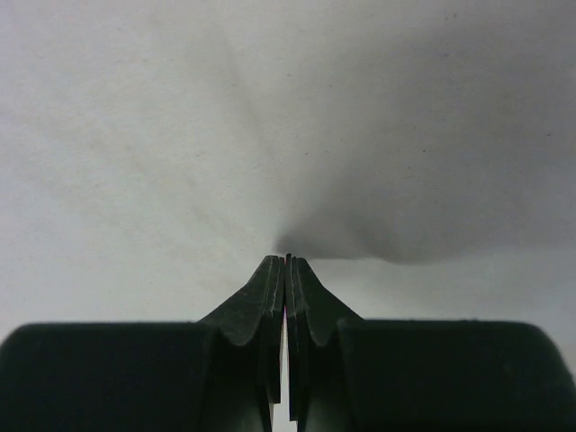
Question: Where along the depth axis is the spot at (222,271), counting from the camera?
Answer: I'd estimate 16.3cm.

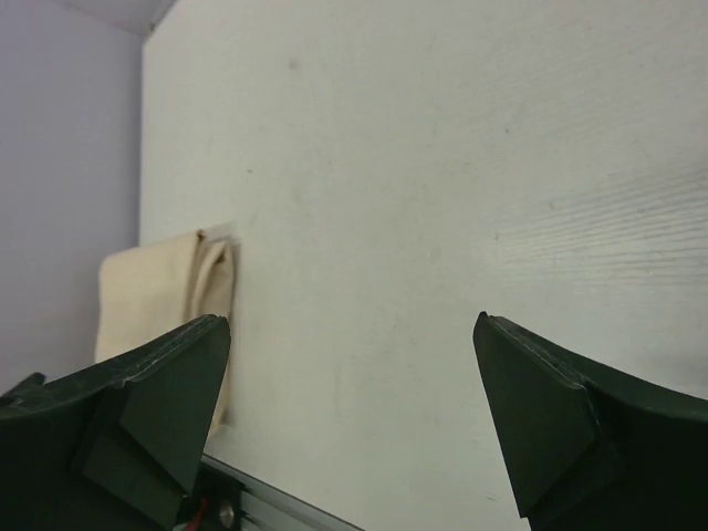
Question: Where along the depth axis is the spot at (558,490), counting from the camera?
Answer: I'd estimate 9.2cm.

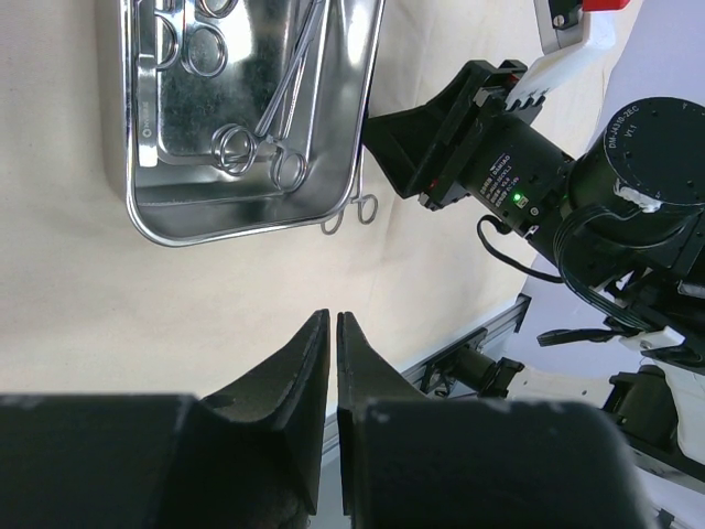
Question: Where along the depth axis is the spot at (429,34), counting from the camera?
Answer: I'd estimate 36.8cm.

